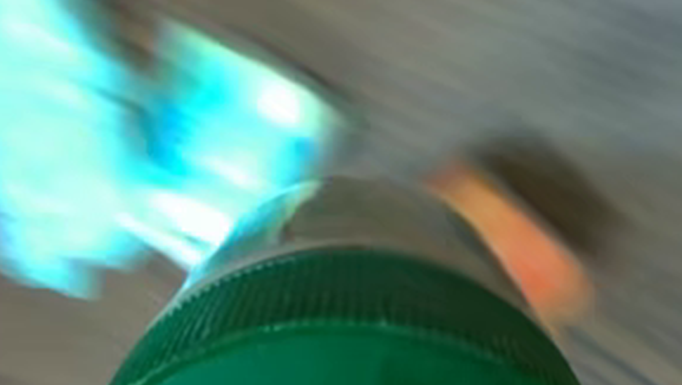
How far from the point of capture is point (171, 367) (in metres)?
0.07

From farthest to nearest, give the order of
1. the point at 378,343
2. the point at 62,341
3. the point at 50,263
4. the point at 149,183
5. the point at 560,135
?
the point at 62,341, the point at 50,263, the point at 149,183, the point at 560,135, the point at 378,343

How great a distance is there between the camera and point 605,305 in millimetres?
238

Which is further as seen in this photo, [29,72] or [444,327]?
[29,72]

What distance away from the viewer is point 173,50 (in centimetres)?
28.8

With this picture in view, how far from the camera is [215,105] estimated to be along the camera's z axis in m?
0.25

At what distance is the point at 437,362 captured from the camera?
2.84 inches

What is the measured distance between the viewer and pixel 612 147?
0.23 meters

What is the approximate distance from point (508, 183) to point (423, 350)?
0.595ft

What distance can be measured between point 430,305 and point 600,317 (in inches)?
7.02

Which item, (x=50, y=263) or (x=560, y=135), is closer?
(x=560, y=135)

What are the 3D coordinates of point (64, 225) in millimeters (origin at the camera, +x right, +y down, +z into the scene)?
(-101, 13, 284)

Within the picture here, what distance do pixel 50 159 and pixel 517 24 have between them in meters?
0.17

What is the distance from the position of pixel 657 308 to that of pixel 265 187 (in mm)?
128

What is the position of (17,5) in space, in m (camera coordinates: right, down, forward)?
(-0.110, -0.063, 0.270)

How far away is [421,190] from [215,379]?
7.33 inches

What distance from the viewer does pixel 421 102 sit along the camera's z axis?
0.838 feet

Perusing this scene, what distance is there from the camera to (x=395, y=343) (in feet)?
0.23

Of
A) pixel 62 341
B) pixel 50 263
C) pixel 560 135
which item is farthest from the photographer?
pixel 62 341

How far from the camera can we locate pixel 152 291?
0.30 metres

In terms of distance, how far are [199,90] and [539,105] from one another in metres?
0.11

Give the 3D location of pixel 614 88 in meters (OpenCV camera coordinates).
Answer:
(0.083, -0.031, 0.233)
